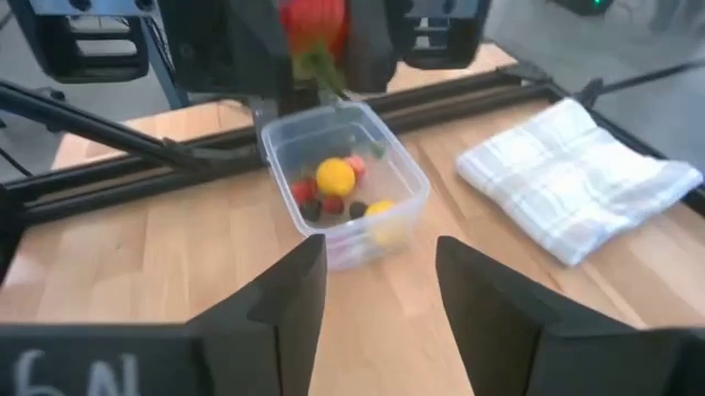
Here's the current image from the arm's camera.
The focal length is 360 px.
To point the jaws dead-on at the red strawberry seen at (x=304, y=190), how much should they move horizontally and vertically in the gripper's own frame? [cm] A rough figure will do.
The sideways and vertical offset from the gripper's axis to the red strawberry seen at (x=304, y=190) is 7 centimeters to the left and 8 centimeters down.
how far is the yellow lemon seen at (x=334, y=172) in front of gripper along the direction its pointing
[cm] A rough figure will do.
28 centimeters more.
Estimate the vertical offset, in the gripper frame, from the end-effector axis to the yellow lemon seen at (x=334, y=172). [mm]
The up/down move of the end effector in its own frame that lines it up with the yellow lemon seen at (x=334, y=172) is 58 millimeters down.
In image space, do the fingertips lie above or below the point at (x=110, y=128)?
In the photo, the fingertips are below the point at (x=110, y=128).
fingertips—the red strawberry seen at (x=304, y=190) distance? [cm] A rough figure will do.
About 30 centimeters from the red strawberry seen at (x=304, y=190).
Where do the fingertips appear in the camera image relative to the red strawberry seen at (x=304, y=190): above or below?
In the camera image, the fingertips are below the red strawberry seen at (x=304, y=190).
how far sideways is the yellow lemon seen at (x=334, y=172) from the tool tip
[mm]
Roughly 33 millimeters to the left for the yellow lemon seen at (x=334, y=172).
